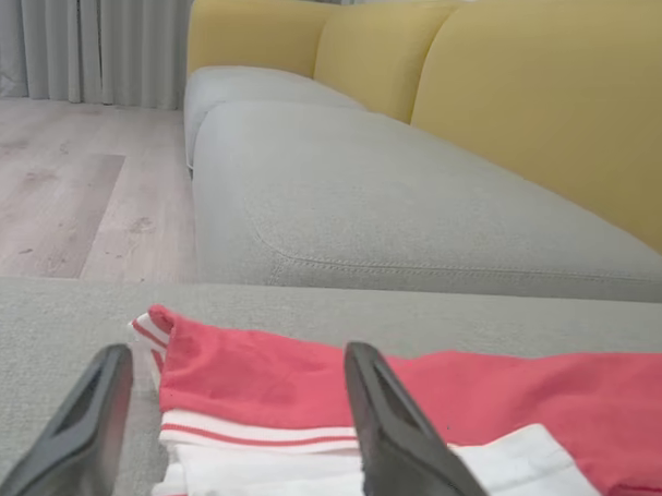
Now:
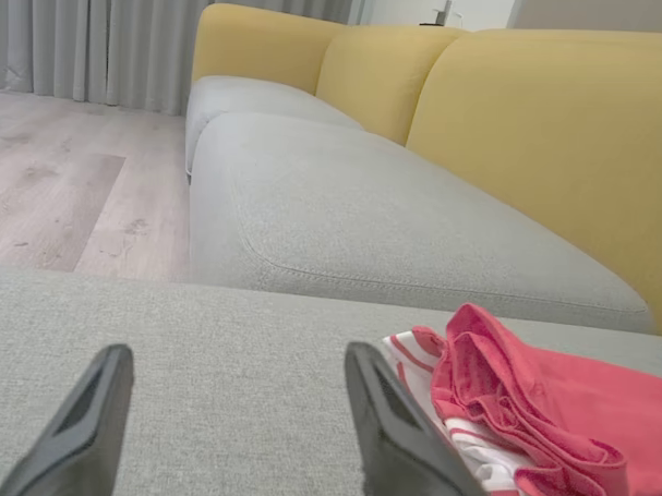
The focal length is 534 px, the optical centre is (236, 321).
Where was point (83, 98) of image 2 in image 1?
[79, 99]
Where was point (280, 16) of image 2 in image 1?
[273, 1]
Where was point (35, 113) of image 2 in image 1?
[31, 118]
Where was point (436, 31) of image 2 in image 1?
[434, 3]
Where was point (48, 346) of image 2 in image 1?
[53, 363]
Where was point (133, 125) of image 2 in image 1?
[131, 123]
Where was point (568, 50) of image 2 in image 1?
[576, 12]
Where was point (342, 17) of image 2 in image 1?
out of view
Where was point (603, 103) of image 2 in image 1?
[618, 64]
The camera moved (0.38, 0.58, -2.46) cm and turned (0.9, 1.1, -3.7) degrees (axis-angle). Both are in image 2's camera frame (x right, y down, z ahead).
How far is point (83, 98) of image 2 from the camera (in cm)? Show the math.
Same point in image 1: (79, 99)
Lens distortion: small
With the camera's turn undone = (79, 99) rotated by (-0.9, -1.1, 3.7) degrees = (83, 98)
Disparity in x = 83 - 83 = 0 px, too small to triangulate
Depth by eye ≈ 336.5 cm
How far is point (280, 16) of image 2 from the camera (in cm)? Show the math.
Same point in image 1: (273, 1)
Lens distortion: small
With the camera's turn undone = (273, 1) rotated by (-0.9, -1.1, 3.7) degrees = (283, 15)
Disparity in x = 283 - 280 = 3 px, too small to triangulate
Depth by eye ≈ 253.9 cm
